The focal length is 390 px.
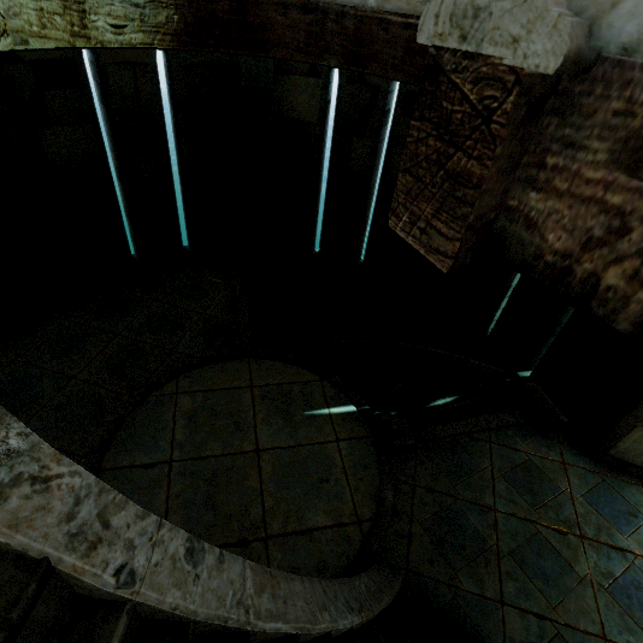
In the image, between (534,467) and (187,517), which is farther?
(534,467)

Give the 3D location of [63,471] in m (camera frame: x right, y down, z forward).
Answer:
(-0.86, 0.50, 1.27)

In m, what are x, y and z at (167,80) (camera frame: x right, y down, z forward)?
(-2.30, -3.59, 5.72)

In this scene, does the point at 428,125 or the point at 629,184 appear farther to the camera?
the point at 428,125

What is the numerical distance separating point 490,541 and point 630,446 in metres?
2.22

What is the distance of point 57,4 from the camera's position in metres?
2.55

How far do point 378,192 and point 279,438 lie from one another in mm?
4399

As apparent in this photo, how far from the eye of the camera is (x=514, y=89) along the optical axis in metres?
0.69

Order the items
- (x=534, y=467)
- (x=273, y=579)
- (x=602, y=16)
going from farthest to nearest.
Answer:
1. (x=534, y=467)
2. (x=273, y=579)
3. (x=602, y=16)

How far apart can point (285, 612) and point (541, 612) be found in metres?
3.23

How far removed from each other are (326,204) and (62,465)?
641 centimetres

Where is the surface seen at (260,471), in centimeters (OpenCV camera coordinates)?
(-72, 177, 452)

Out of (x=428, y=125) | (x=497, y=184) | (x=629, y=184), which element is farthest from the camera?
(x=428, y=125)

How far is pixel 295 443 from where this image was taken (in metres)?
4.85

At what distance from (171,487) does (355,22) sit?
4.78 meters

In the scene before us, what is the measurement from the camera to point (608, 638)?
12.0 feet

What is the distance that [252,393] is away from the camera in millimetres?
5371

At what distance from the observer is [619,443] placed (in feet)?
15.9

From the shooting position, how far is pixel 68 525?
4.05ft

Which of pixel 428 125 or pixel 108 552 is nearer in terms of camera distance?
pixel 428 125

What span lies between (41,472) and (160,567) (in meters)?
0.59

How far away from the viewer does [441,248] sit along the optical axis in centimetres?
93

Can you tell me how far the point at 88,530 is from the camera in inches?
50.4
